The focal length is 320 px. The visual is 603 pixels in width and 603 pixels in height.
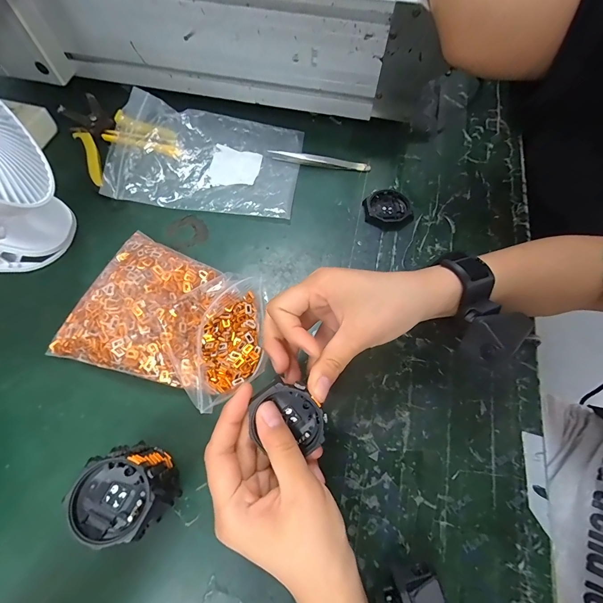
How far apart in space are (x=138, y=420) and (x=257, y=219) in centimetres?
23.5

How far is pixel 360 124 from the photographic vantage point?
43.2 cm

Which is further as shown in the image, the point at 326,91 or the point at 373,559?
the point at 326,91

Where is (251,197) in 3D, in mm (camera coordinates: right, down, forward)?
(-59, -123, 379)

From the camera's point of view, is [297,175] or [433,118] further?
[433,118]

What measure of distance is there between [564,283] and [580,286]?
1.6 cm

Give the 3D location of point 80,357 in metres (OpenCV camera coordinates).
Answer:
(-0.198, 0.051, 0.289)

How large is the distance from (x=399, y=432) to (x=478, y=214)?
263 millimetres

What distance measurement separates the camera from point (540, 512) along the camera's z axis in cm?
25.4

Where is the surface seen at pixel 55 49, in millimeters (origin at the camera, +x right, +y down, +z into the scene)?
(-307, -315, 402)

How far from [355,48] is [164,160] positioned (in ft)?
0.813

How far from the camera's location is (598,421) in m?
0.413

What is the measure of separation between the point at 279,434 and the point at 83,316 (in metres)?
0.213

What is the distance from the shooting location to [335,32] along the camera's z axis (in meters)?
0.326

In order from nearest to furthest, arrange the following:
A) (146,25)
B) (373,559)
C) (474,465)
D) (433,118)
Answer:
(373,559), (474,465), (146,25), (433,118)

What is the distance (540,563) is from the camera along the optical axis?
0.789 feet

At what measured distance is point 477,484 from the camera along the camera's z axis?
0.261 metres

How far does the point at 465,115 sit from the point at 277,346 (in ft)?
1.408

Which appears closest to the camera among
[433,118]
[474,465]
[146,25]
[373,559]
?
[373,559]

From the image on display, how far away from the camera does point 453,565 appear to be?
0.239 meters

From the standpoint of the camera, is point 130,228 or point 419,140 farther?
point 419,140

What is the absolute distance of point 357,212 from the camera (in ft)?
1.227

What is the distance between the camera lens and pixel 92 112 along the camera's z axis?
429mm
